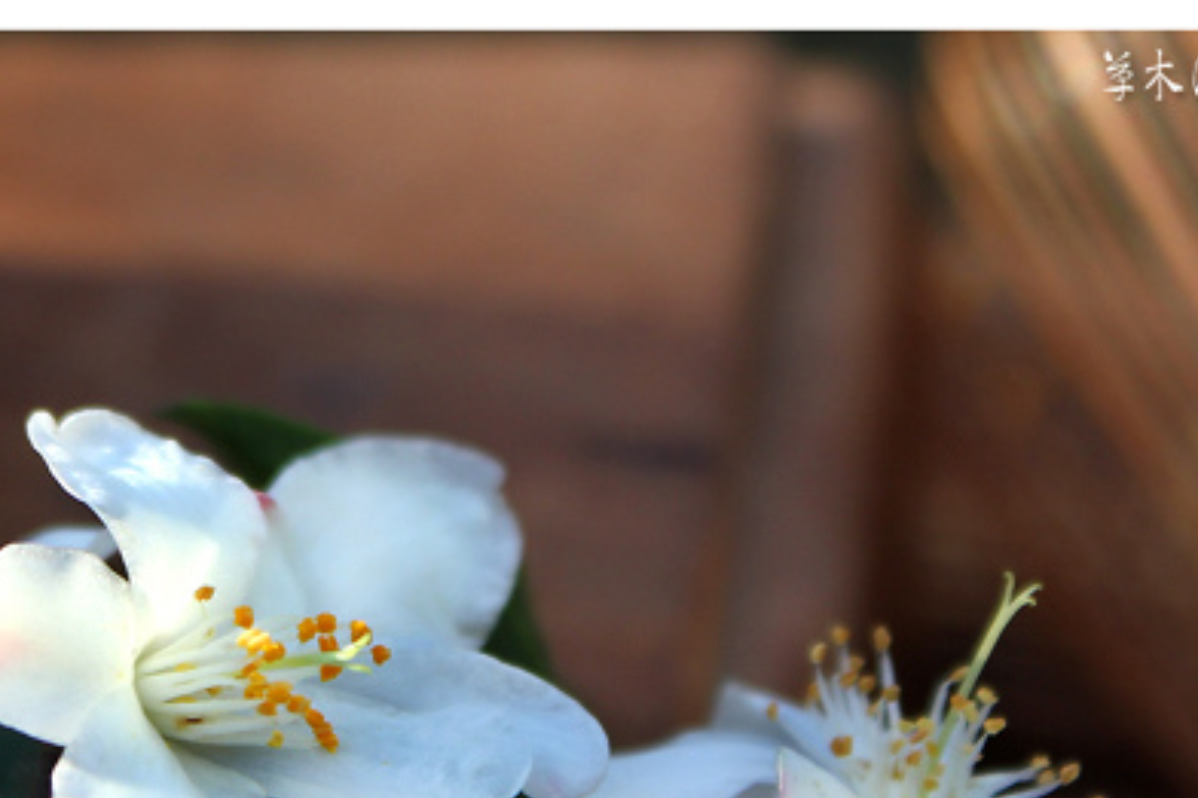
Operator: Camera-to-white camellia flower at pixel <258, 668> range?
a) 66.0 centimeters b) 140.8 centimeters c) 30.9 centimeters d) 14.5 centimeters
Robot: d
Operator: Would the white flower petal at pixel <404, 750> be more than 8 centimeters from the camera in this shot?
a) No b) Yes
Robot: b
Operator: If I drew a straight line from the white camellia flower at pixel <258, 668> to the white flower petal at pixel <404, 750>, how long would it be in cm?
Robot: 0.9 centimeters
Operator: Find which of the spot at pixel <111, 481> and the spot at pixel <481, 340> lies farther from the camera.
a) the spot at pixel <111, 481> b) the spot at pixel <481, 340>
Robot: b
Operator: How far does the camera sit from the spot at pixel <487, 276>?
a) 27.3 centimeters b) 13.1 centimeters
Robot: a
